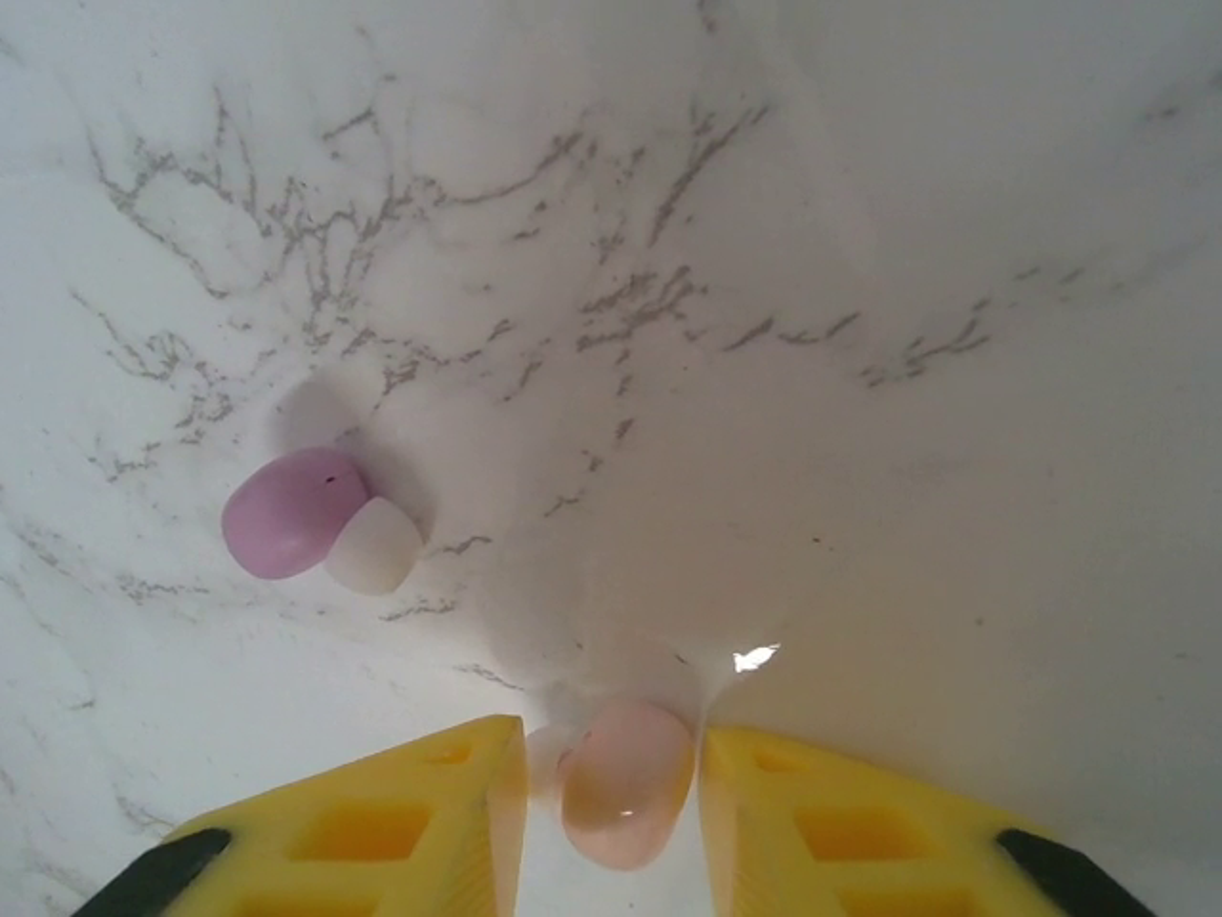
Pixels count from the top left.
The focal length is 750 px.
**The pale peach earbud seen at (x=627, y=780) is where the purple earbud seen at (x=291, y=511) has to end up. Which way does it move, left or right?**
right

**Which vertical direction in the image is the purple earbud seen at (x=291, y=511) from the pale peach earbud seen at (x=627, y=780)? Answer up or down.**
up

